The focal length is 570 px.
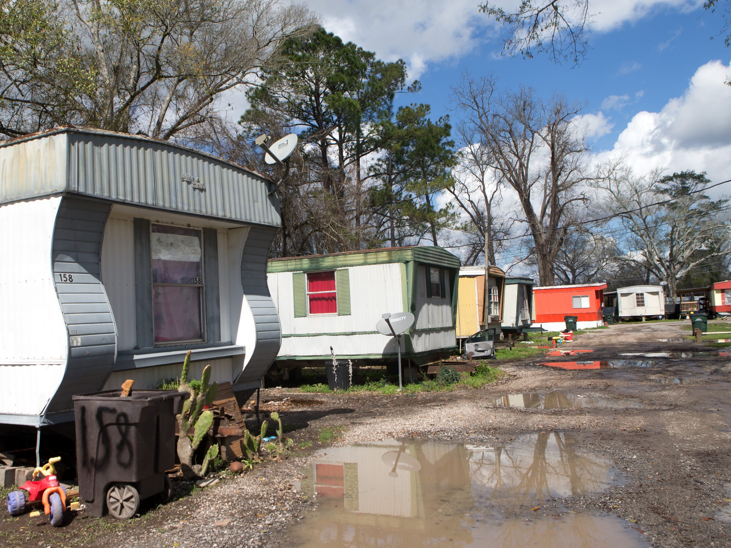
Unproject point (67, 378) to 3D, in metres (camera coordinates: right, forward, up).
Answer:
(-2.56, 4.83, -0.90)

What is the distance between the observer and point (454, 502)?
4841 millimetres

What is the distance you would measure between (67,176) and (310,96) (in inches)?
714

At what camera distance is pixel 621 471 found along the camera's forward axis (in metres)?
5.56

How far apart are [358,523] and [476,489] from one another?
49.7 inches

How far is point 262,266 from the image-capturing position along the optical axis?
7446 mm

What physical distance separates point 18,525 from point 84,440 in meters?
0.75

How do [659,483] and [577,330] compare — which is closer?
[659,483]

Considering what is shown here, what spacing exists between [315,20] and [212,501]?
16.8 metres

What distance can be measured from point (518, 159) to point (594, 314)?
37.0ft

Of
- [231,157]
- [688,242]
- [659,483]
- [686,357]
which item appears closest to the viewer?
[659,483]

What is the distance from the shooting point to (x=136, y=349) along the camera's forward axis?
19.4 feet

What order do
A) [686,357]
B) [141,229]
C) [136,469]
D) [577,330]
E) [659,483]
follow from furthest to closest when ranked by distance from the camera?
[577,330], [686,357], [141,229], [659,483], [136,469]

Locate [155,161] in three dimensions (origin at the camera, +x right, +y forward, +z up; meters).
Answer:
(-2.18, 5.88, 1.18)

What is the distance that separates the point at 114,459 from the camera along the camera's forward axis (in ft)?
14.4

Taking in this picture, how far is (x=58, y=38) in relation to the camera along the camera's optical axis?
12.1 metres

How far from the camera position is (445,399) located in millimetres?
10612

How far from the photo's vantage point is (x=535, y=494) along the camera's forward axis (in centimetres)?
493

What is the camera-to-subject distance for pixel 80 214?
5.12m

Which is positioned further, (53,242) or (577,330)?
(577,330)

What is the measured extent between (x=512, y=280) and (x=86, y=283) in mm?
22520

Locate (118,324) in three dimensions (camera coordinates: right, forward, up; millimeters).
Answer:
(-2526, 5766, -512)

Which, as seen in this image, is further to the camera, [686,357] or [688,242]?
[688,242]
